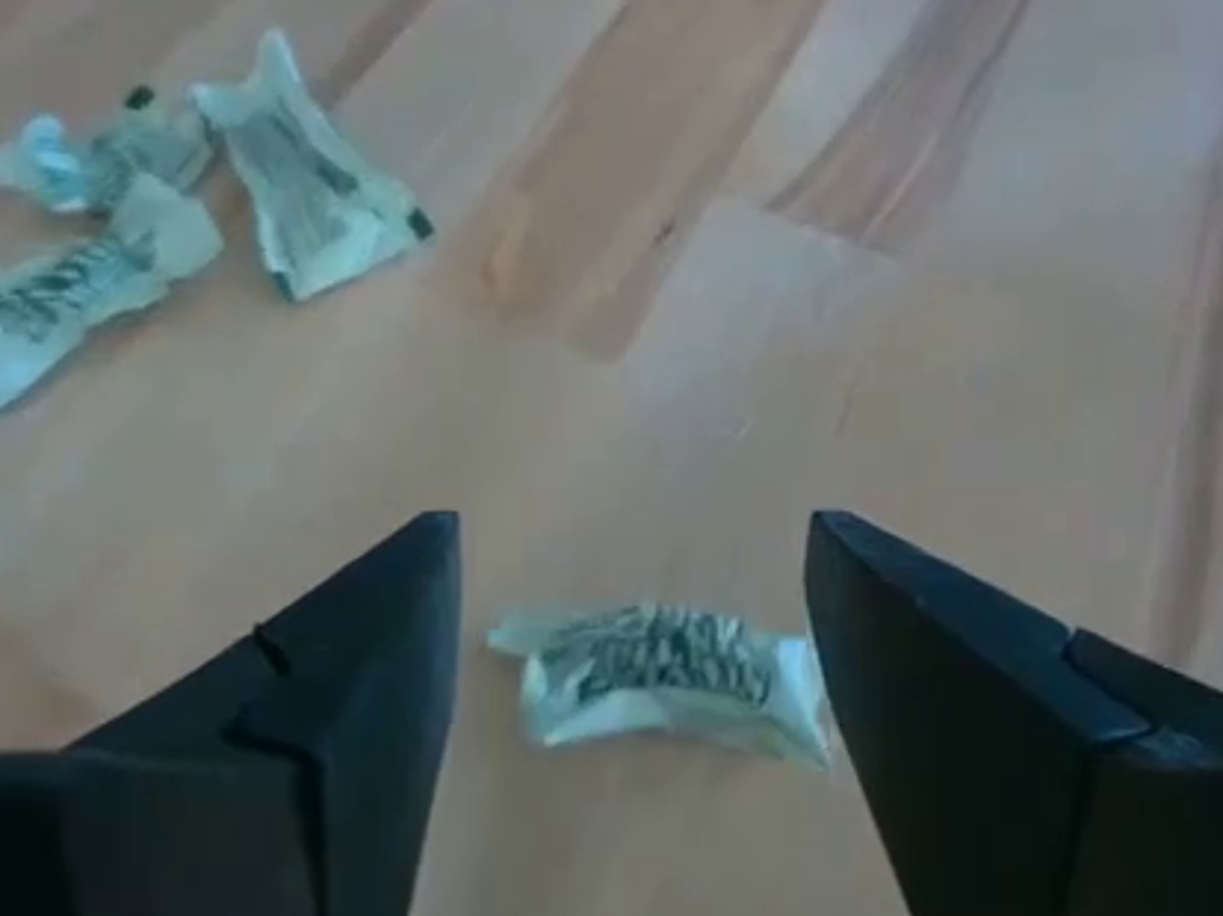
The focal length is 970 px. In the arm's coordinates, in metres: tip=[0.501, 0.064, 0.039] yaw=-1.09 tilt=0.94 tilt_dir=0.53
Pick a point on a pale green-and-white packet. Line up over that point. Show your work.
Pale green-and-white packet: at (651, 666)
Where the gripper would land: (651, 670)
Offset right in the image ≈ 0.000 m
Offset up in the image ≈ 0.001 m
Image right, in the arm's axes = (cos(yaw), sin(yaw)) = (cos(-1.09), sin(-1.09)) = (0.462, -0.887)
Image up, in the arm's axes = (-sin(yaw), cos(yaw)) = (0.887, 0.462)
Move = offset right × image right + offset up × image up = 0.000 × (0.462, -0.887) + 0.001 × (0.887, 0.462) = (0.001, 0.000) m
Goal = tip + move = (0.501, 0.064) + (0.001, 0.000) = (0.502, 0.064) m
Length of the move = √(0.001² + 0.000²) = 0.001 m
Lined up before moving (within 0.02 m)? 0.001 < 0.02, so yes
